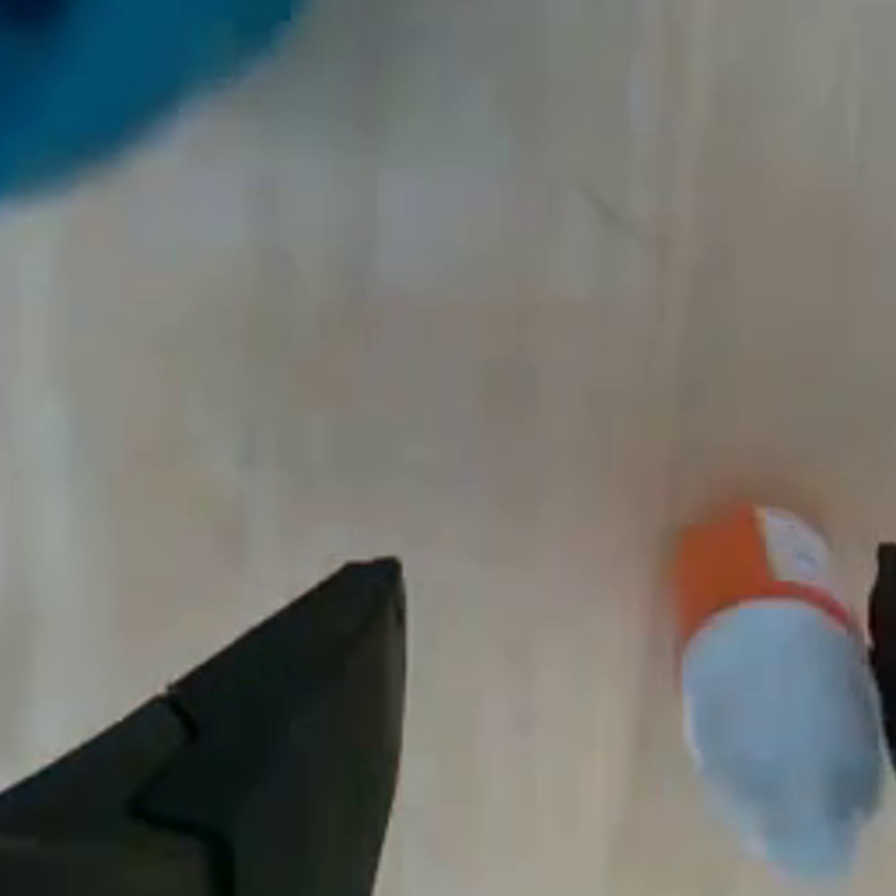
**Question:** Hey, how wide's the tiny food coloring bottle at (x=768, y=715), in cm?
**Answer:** Probably around 1.7 centimeters.

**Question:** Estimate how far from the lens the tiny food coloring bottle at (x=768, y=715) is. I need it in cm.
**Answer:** I'd estimate 9.7 centimeters.

